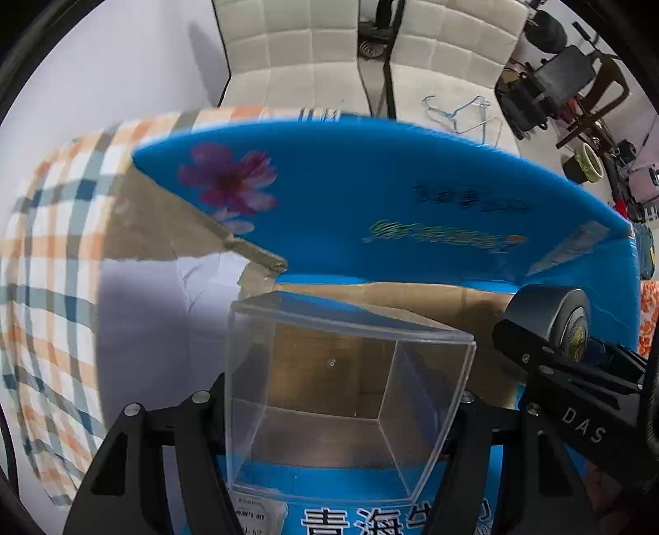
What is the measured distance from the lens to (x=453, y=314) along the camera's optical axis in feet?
0.594

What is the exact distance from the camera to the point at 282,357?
0.515ft

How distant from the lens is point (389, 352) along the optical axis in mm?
166

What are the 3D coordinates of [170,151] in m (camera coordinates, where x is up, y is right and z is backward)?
(0.054, -0.068, -0.080)

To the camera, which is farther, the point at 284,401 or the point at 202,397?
the point at 284,401

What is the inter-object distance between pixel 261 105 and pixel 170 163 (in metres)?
0.645

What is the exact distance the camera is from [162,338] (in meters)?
0.112

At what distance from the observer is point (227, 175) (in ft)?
0.318

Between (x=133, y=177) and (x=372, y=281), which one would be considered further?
(x=372, y=281)

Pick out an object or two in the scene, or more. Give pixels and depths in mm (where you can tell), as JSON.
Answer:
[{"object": "open blue cardboard carton", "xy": [371, 198], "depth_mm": 111}, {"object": "checked cloth", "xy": [54, 255]}, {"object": "clear acrylic box", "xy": [346, 395]}, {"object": "tin", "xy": [552, 317]}]

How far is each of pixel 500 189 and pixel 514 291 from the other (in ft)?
0.429

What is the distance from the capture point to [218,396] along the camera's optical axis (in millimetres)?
78

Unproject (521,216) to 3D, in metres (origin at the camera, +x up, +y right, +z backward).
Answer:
(0.035, 0.105, -0.107)

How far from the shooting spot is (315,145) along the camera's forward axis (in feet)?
0.279

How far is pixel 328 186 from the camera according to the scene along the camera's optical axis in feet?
0.345

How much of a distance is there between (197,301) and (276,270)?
5.9 centimetres

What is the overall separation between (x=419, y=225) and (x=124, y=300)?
152 millimetres

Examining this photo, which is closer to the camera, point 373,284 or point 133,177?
point 133,177
